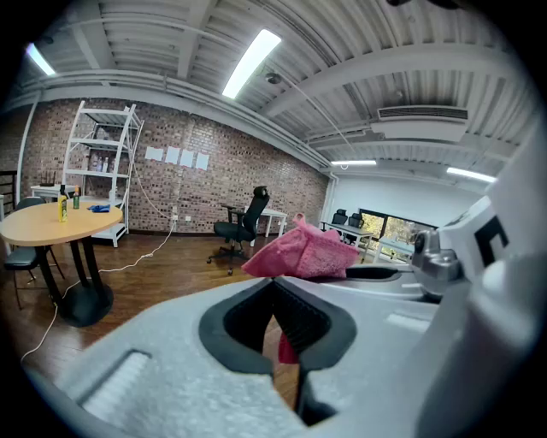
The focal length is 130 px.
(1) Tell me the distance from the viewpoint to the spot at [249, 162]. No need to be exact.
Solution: About 282 cm.
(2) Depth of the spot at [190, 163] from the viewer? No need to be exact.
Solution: About 208 cm.
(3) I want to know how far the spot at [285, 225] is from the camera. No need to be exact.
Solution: About 401 cm.
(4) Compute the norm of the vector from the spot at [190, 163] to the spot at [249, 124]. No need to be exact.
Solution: About 159 cm.
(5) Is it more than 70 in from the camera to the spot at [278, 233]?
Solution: Yep.
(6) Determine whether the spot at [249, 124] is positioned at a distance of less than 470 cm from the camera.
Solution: Yep.
